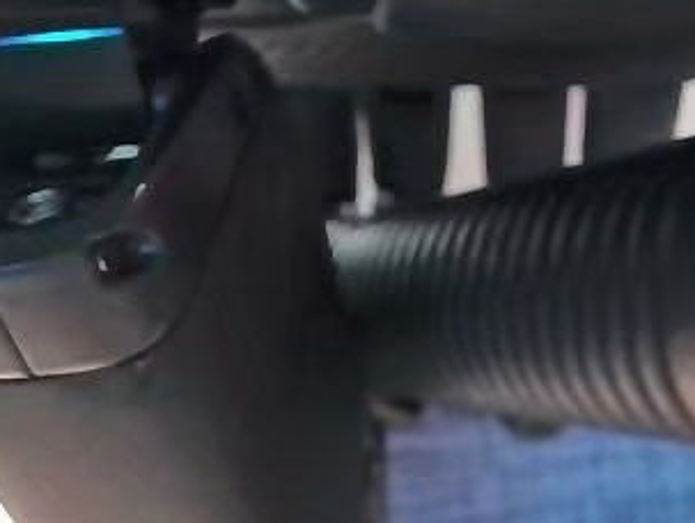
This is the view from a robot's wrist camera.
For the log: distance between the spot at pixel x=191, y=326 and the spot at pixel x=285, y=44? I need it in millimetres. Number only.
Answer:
46
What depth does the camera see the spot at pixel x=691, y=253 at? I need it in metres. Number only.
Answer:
0.067
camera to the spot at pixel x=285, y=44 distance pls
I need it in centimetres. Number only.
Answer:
9.2
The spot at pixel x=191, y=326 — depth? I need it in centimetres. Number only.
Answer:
6.2
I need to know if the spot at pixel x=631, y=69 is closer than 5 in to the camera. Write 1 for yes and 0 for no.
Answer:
1
